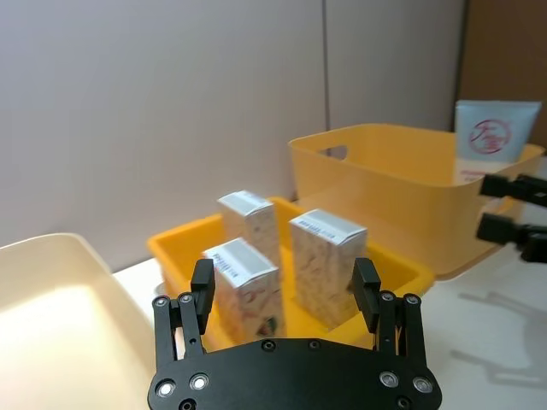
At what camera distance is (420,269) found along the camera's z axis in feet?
0.922

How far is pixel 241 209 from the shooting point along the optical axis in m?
0.347

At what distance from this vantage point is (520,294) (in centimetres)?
34.8

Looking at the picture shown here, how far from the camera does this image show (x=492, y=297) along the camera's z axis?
1.143ft

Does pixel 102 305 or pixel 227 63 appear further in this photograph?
pixel 227 63

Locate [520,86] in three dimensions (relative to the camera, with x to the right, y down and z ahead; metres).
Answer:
(0.541, -0.262, 0.725)

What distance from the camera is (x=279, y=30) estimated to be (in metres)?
0.501

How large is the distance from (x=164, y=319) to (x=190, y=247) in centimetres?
25.0

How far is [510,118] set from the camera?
36.3 centimetres

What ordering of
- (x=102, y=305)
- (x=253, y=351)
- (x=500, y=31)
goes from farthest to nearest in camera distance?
(x=500, y=31)
(x=102, y=305)
(x=253, y=351)

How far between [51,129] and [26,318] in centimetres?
20.9

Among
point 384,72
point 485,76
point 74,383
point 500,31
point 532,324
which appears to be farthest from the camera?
point 485,76

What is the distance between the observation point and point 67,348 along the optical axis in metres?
0.321

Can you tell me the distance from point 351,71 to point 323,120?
0.107 meters

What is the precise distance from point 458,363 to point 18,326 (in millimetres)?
435

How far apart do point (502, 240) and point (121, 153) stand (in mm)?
397

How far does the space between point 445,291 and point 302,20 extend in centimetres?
43.8

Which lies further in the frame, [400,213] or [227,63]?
[227,63]

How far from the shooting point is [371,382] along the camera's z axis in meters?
0.107

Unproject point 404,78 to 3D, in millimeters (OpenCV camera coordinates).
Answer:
(281, -274, 711)

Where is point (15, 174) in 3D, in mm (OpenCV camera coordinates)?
(-272, -34, 353)

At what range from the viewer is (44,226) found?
38.3cm

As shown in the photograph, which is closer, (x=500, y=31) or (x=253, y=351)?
(x=253, y=351)
